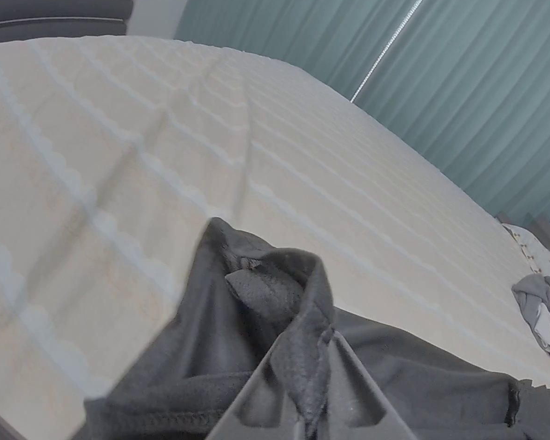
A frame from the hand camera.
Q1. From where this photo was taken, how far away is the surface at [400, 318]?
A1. Approx. 221 millimeters

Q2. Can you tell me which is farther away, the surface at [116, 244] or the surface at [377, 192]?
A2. The surface at [377, 192]

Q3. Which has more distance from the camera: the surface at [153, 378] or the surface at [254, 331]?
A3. The surface at [254, 331]

